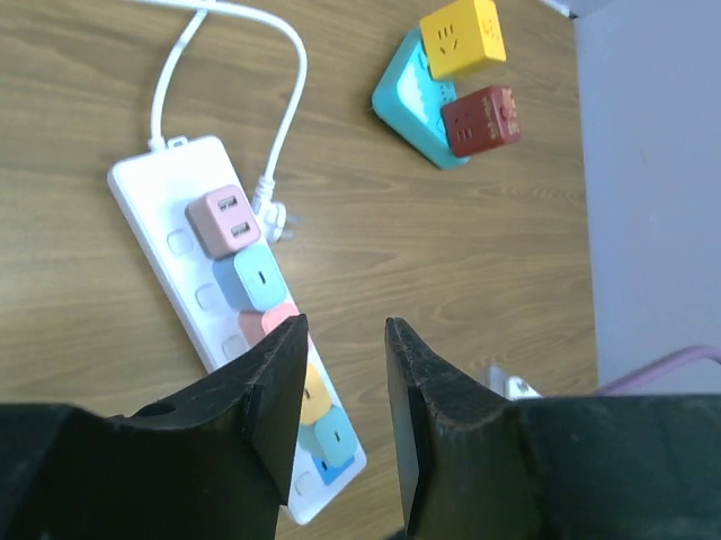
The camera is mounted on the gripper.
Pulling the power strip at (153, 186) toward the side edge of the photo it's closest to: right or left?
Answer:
Left.
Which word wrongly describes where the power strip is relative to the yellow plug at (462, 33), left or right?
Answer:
Right.
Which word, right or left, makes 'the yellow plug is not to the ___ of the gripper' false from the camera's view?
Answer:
Right.
